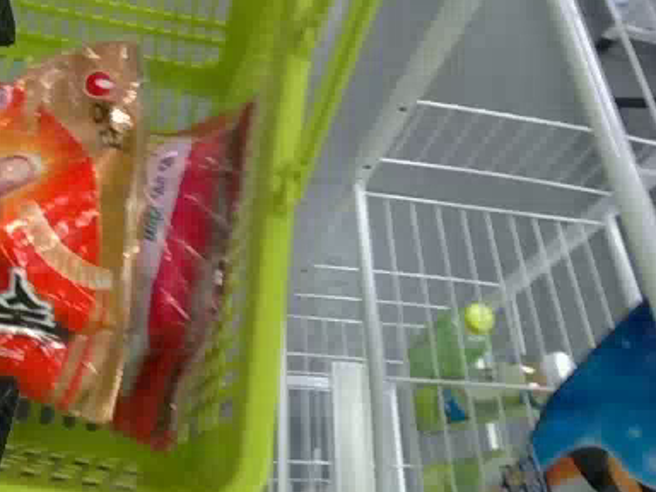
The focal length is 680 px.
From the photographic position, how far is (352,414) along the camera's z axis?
2.662 ft

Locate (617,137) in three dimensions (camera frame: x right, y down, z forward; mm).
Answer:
(120, -46, 286)

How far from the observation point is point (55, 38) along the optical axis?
0.442 m

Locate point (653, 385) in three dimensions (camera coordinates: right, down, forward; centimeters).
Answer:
(17.4, 7.4, 37.6)

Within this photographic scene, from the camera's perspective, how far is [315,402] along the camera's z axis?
3.636 ft

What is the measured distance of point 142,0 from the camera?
42.9cm

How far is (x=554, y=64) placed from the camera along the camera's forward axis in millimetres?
2008

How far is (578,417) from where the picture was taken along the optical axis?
1.417 ft

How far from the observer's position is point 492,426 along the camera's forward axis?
2.498ft

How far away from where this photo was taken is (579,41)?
31.2 cm

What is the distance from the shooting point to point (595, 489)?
15.72 inches

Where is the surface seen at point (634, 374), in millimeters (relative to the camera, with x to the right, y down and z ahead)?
(169, 71, 388)
